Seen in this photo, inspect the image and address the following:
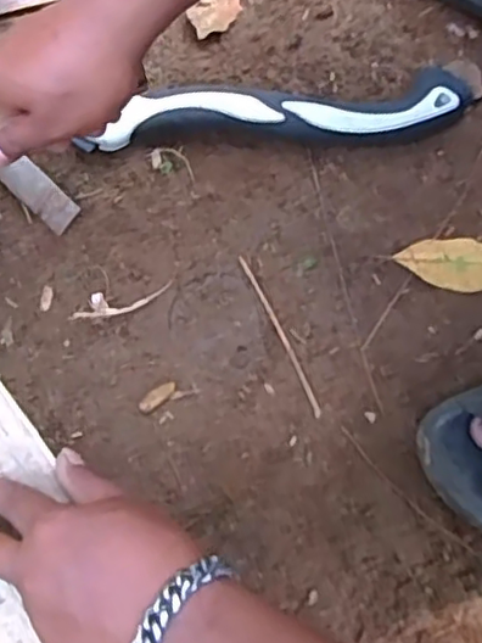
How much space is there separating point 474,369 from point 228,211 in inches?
8.43

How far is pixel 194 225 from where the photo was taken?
57.2 centimetres

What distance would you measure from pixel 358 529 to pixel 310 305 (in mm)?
159

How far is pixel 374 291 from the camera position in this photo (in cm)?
58.7

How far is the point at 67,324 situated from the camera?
1.789 feet

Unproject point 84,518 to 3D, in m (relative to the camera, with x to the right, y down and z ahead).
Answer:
(-0.080, 0.098, 0.377)

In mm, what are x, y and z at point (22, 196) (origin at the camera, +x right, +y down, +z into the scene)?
(-168, -96, 553)

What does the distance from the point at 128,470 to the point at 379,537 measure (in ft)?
0.575

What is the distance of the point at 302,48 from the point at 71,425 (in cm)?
35.6

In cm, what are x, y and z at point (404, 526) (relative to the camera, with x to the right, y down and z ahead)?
(10.7, 13.7, 54.6)

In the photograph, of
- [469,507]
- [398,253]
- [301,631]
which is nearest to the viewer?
[301,631]

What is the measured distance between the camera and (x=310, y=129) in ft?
1.895

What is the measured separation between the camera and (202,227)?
0.573m

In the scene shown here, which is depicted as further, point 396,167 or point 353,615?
point 396,167

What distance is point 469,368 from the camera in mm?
591

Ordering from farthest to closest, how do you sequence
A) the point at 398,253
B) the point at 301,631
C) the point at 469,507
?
1. the point at 398,253
2. the point at 469,507
3. the point at 301,631

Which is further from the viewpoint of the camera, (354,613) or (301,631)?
(354,613)

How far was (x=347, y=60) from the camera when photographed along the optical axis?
2.049ft

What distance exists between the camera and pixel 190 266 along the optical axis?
0.564m

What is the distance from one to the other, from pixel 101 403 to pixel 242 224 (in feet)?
0.568

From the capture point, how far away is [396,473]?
21.80 inches

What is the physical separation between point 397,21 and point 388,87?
0.205ft
